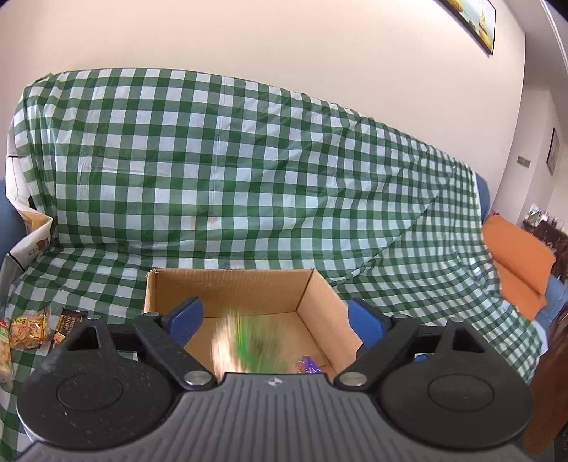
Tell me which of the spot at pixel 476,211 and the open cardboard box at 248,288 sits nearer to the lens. open cardboard box at 248,288
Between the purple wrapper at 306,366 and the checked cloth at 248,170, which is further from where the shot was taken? checked cloth
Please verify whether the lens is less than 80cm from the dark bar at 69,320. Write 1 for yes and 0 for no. 1
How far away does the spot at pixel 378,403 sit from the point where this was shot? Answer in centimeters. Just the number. 5.1
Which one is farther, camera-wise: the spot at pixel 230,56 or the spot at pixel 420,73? spot at pixel 420,73
